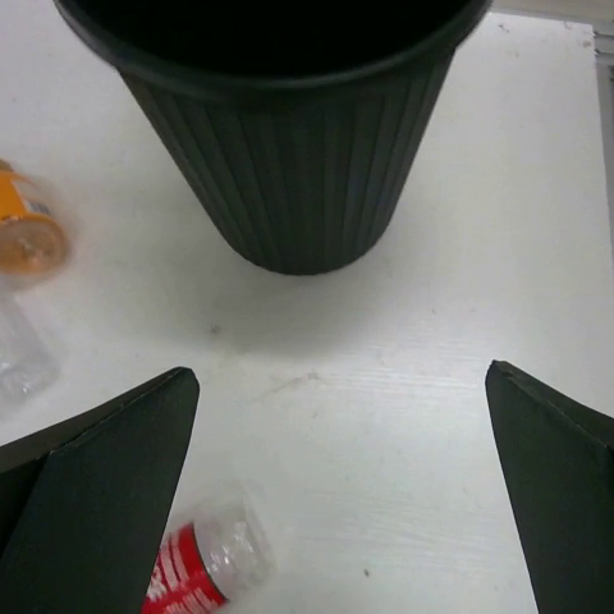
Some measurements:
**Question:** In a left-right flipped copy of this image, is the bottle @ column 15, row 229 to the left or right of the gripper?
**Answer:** right

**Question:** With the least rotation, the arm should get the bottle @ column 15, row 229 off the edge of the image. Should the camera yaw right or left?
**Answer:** right

